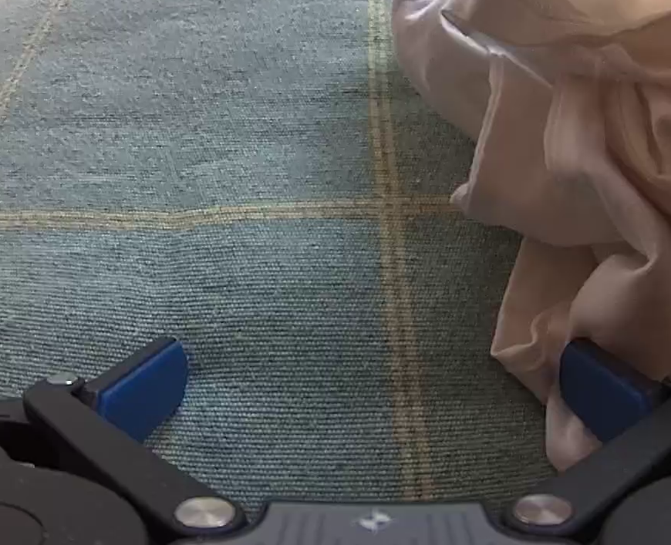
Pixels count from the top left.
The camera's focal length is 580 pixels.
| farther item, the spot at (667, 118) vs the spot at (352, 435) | the spot at (352, 435) |
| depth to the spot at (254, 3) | 236 mm |
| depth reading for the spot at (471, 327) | 159 mm |
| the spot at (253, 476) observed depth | 139 mm |
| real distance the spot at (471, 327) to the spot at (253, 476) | 72 mm |
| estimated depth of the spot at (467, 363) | 153 mm |
